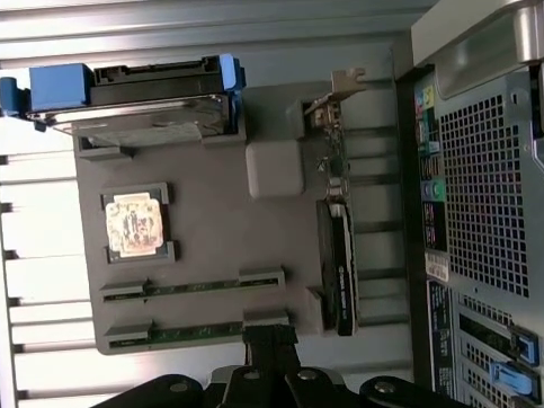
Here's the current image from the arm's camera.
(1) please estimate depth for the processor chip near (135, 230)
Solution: 349mm
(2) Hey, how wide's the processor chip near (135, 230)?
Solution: 42mm
